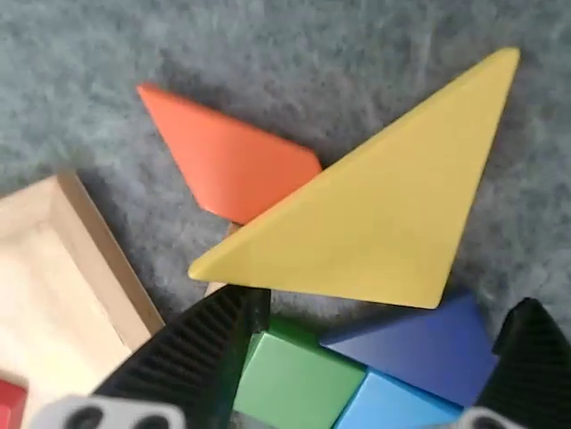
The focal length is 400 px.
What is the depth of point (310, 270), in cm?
12.1
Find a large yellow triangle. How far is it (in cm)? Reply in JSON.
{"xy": [374, 222], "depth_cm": 11.3}
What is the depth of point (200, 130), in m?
0.11
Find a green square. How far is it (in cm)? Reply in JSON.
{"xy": [291, 380], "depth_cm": 13.7}
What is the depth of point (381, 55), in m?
0.10
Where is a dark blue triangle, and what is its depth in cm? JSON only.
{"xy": [419, 344], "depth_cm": 12.7}
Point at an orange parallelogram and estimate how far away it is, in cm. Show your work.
Pixel: (228, 156)
Edge pixels: (198, 203), (233, 118)
Span in the image = √((233 − 198)² + (203 − 118)²) = 92 px
Real span ≈ 2.7 cm
Distance = focal length × real span ÷ span in the image = 400 × 2.7 ÷ 92 = 11.7 cm
